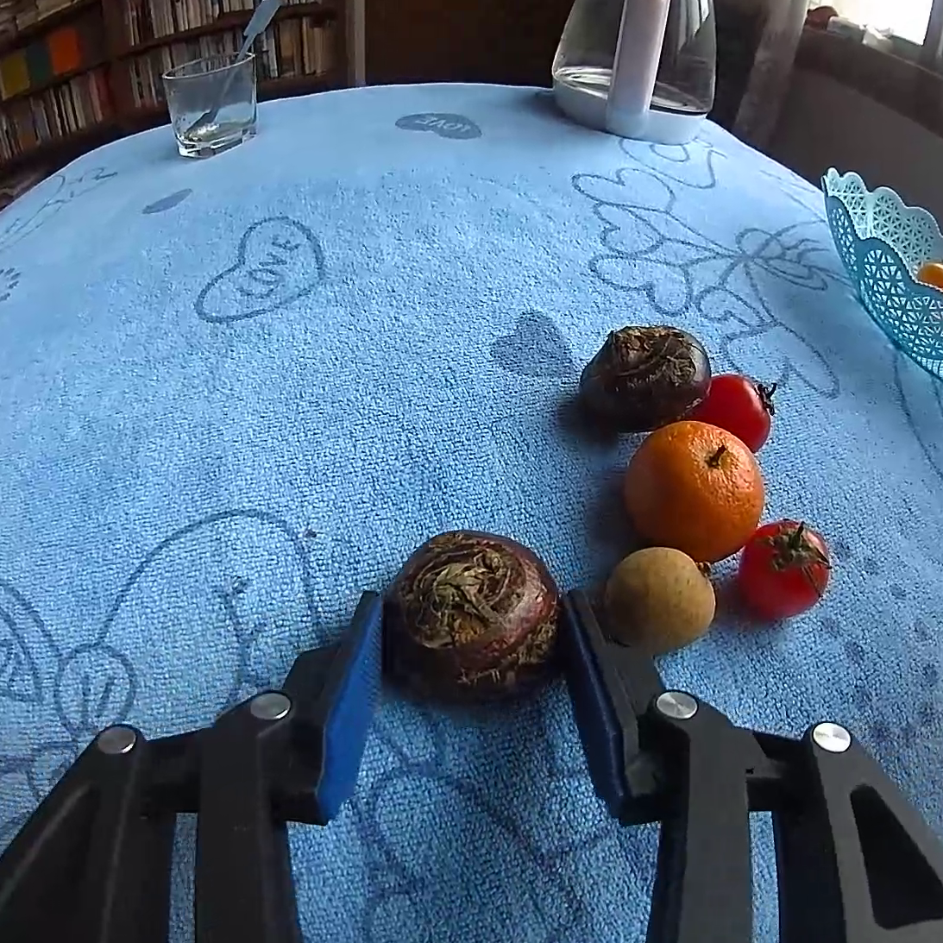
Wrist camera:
Input: If the photo were rotated 180 degrees, which side of the dark brown mangosteen would the small tan fruit at (660, 597) be on, left or right?
1. left
2. right
Output: 1
Input: From which side of the photo should a sideways-moving cover start so that the dark brown mangosteen stays visible longer than the small tan fruit at (660, 597), right or left?
1. right
2. left
Output: 1
Input: Suppose the lens is sharp at the distance of the white handle. Is the dark brown mangosteen blurry from being behind the focus or in front of the focus?
1. behind the focus
2. in front of the focus
Output: 2
Input: If the screen darkens row by row starting at the bottom, which of the dark brown mangosteen or the white handle goes dark first?
1. the dark brown mangosteen
2. the white handle
Output: 1
Input: Would a camera move just long enough to touch the white handle be too short to touch the small tan fruit at (660, 597)?
1. yes
2. no
Output: 2
